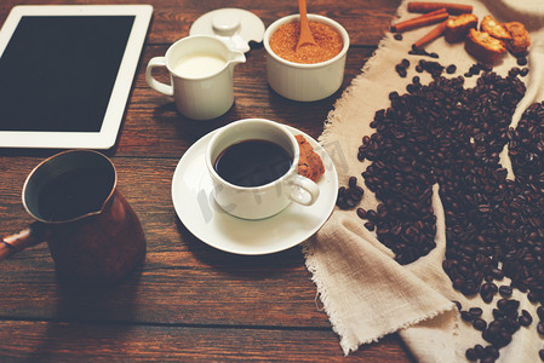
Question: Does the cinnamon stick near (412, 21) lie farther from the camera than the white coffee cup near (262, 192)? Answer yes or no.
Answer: yes

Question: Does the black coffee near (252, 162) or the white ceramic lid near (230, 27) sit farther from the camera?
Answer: The white ceramic lid is more distant.

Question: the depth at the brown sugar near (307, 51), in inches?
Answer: It's about 29.2in away.

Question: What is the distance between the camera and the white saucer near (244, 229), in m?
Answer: Maybe 0.638m.

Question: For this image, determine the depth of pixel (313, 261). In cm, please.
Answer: Depth: 64.1cm.

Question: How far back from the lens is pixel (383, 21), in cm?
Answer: Depth: 84.2cm.

